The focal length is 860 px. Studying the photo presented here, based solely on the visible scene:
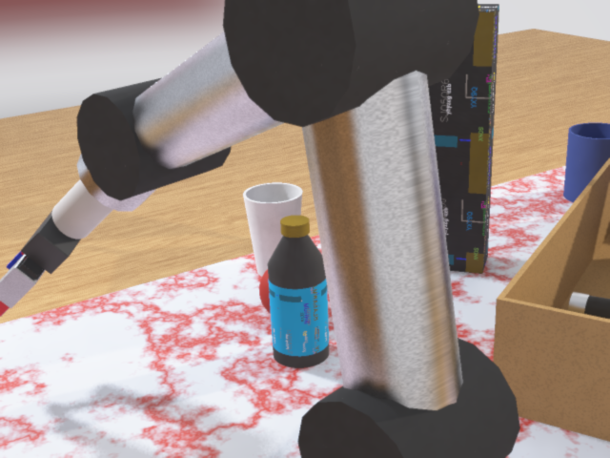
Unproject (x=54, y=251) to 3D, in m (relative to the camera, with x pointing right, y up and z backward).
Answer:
(-0.233, -0.021, -0.798)

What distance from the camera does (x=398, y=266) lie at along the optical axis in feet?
1.484

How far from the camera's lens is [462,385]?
0.498 meters

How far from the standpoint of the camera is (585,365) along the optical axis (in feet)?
2.506

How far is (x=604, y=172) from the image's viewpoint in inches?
43.35

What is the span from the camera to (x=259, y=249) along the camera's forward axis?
1105 millimetres

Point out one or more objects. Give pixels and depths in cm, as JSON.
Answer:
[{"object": "cup", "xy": [269, 217], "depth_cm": 107.5}, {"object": "bottle", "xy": [298, 297], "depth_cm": 88.2}]

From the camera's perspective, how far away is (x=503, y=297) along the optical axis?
78.9 centimetres

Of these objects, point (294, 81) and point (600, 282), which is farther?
point (600, 282)

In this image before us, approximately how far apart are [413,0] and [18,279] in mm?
531

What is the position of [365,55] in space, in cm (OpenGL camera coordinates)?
(2.8, 8.0, -39.7)

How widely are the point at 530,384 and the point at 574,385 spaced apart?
0.041m

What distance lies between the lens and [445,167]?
1.067 metres

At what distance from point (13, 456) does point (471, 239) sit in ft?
1.971

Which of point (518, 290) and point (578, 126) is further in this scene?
point (578, 126)

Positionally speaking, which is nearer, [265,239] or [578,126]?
[265,239]

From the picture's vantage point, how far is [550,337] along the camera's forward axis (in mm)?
772

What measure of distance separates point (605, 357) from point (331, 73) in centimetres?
46.6
